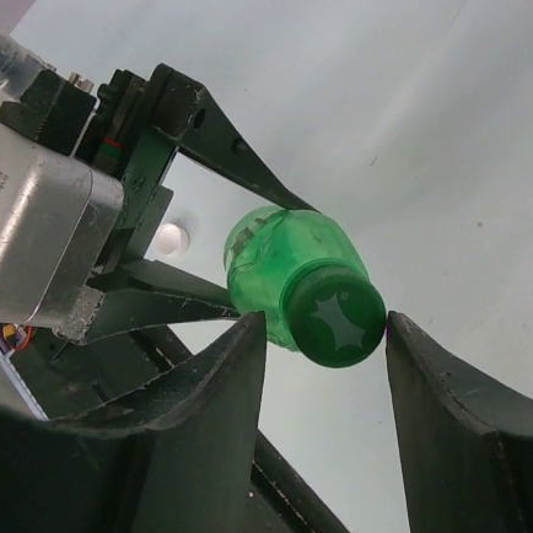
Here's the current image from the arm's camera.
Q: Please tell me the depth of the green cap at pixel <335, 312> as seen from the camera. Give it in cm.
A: 14.3 centimeters
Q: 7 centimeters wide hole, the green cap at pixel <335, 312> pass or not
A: yes
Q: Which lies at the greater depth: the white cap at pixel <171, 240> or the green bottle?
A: the white cap
